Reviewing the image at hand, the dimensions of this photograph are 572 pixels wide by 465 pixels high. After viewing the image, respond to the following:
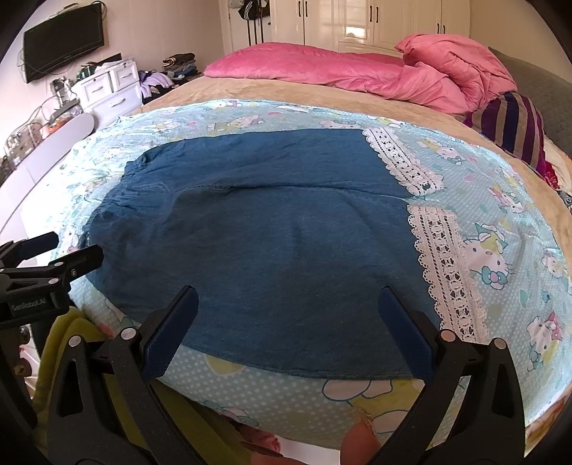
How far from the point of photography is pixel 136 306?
16.4cm

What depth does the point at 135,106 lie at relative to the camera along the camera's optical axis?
1254mm

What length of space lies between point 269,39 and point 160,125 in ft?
9.836

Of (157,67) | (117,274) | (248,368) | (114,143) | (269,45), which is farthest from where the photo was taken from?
(157,67)

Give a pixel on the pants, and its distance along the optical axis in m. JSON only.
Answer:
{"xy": [268, 243], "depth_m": 0.209}

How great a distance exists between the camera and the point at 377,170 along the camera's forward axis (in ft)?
1.008

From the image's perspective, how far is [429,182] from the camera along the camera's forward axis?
284mm

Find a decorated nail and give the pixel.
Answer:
(361, 419)

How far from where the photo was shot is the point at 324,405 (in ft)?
0.388

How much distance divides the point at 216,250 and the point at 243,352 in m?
0.101

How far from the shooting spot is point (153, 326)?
0.067 metres

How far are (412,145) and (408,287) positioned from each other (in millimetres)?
331

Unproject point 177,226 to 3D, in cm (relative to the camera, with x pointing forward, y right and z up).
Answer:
(22.4, -12.0, 0.2)

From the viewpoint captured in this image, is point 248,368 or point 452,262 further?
point 452,262

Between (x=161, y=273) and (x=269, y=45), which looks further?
(x=269, y=45)

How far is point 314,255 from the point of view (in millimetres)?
198

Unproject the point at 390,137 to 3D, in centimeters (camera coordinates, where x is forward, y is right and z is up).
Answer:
(38.6, 21.4, 18.6)

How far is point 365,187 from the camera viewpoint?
26.7 centimetres

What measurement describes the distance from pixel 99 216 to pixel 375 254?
346 mm
